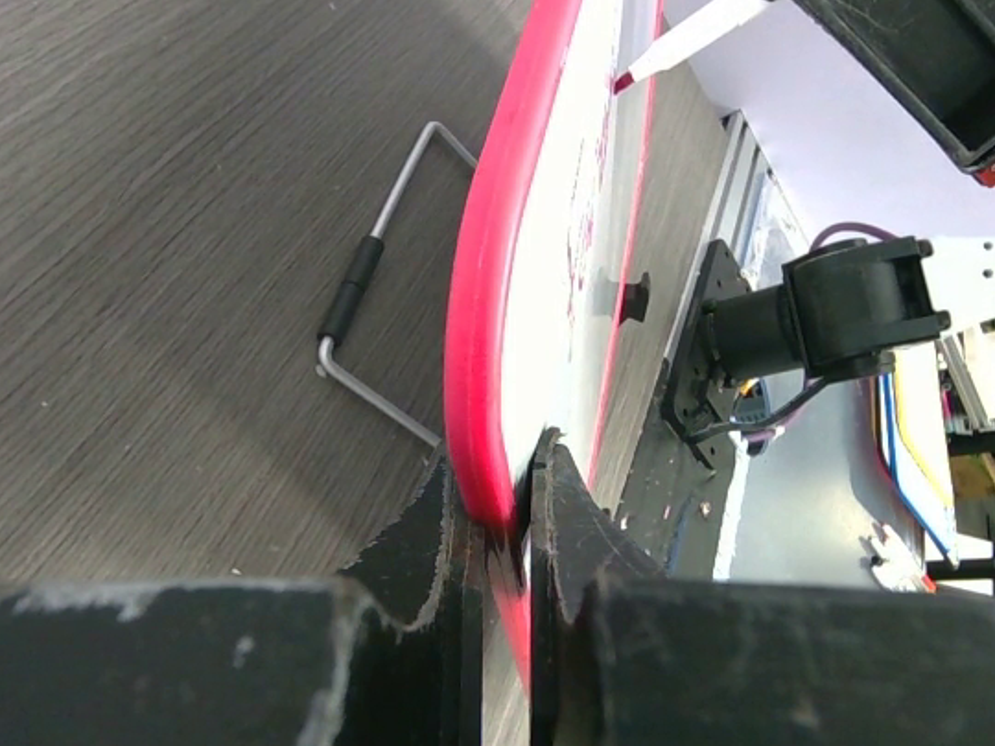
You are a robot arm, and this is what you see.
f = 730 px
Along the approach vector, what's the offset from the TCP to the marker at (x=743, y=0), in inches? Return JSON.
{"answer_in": 4.2}

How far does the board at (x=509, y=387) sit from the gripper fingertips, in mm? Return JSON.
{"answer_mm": 53}

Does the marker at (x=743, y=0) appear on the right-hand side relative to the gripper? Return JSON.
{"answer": true}

